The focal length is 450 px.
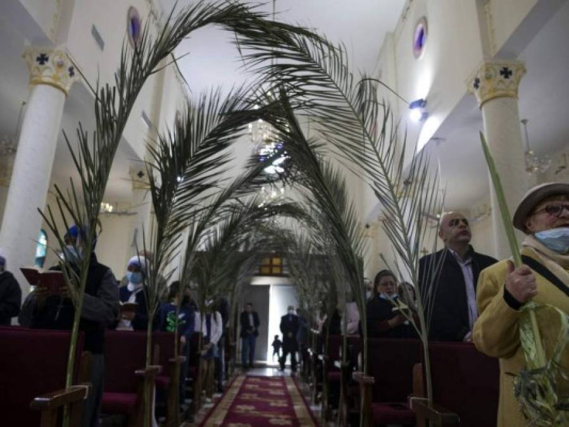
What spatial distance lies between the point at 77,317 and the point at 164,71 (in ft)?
36.7

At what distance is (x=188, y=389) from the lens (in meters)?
6.41

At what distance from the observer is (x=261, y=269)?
15.9 m

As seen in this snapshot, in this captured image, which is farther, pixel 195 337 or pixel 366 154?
pixel 195 337

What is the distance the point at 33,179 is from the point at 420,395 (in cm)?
556

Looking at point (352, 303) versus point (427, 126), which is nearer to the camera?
point (352, 303)

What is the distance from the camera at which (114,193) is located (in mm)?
15195

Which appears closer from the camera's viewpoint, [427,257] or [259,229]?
[427,257]

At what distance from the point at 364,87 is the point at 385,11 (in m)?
9.95

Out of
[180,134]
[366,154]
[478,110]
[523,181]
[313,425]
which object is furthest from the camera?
[478,110]

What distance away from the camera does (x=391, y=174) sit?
302 centimetres

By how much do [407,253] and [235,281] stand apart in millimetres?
6283

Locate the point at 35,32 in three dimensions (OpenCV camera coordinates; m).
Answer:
(-3.56, -2.59, 6.39)

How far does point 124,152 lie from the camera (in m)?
10.9

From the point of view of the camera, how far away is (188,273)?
4.07m

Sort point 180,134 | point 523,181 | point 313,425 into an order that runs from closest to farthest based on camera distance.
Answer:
point 180,134, point 313,425, point 523,181

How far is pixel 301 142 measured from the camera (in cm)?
304

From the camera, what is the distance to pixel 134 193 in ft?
37.1

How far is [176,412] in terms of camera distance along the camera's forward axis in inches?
157

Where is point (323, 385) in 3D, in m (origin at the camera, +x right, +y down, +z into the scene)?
(0.44, 1.95, 5.07)

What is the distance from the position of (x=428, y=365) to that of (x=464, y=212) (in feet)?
44.7

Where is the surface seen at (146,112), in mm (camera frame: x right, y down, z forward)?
(-3479, -2554, 11289)

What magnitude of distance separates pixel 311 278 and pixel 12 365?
19.3ft
